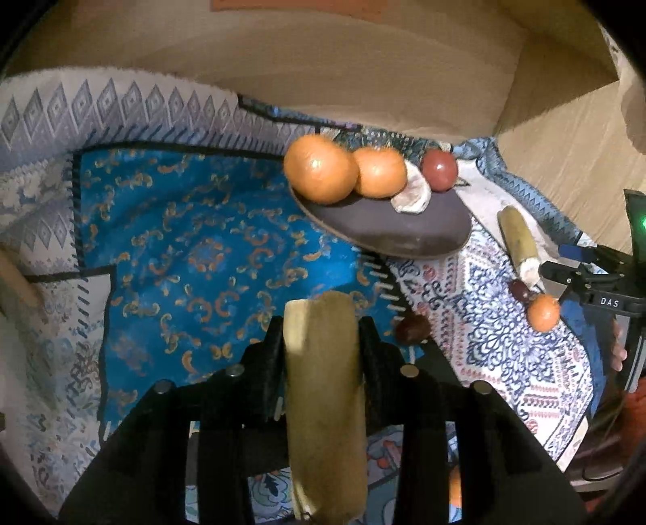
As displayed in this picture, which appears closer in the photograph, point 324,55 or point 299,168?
point 299,168

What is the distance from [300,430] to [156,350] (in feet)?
0.352

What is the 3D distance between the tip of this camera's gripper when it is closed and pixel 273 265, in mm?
72

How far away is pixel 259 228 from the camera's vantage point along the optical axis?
200 mm

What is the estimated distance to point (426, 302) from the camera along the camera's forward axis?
0.594ft

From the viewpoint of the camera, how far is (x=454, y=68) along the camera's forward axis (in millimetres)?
257

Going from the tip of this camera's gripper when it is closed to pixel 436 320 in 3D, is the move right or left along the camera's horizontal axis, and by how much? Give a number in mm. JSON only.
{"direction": "right", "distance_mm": 85}

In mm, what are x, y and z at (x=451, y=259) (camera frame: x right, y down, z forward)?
(121, -2, 212)

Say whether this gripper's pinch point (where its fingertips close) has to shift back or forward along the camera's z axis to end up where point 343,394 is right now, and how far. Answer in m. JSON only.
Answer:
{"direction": "back", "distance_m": 0.046}

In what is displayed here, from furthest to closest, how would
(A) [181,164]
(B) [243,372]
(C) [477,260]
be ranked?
(C) [477,260] → (A) [181,164] → (B) [243,372]

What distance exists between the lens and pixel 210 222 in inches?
7.70

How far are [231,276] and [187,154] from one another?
0.099 metres

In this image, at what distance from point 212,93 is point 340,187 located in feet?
0.435

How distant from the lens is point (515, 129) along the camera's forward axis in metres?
0.319

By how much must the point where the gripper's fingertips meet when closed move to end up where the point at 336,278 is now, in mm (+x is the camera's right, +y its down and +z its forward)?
(11, -23, 52)

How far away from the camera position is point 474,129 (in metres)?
0.362

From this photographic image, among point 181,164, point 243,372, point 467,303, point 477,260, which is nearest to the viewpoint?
point 243,372

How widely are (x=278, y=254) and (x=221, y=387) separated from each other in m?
0.133

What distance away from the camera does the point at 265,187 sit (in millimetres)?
242

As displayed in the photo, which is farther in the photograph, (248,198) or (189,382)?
(248,198)

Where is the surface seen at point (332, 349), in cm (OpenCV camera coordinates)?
(0.4, 3.4, 9.2)

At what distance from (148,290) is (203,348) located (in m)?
0.064

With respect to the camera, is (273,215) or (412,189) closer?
(273,215)

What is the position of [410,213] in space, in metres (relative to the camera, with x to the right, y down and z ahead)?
(0.088, -0.048, 0.238)

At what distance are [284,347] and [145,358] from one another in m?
0.102

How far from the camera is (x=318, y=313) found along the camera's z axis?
9.9cm

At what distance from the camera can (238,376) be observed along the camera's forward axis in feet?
0.236
